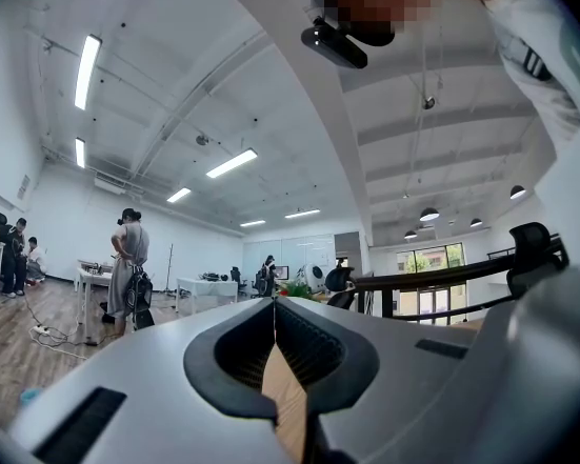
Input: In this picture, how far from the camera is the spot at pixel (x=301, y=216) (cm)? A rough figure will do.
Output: I'd estimate 622cm.
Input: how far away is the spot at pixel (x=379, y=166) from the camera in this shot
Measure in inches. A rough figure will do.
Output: 160in from the camera.
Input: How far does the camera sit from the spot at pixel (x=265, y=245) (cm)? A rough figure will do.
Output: Approximately 643cm.
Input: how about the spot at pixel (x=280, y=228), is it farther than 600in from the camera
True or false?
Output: false
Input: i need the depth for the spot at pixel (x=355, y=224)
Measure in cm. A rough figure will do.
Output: 554cm, roughly.
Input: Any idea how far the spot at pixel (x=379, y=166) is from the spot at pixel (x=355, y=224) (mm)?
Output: About 2175mm apart.
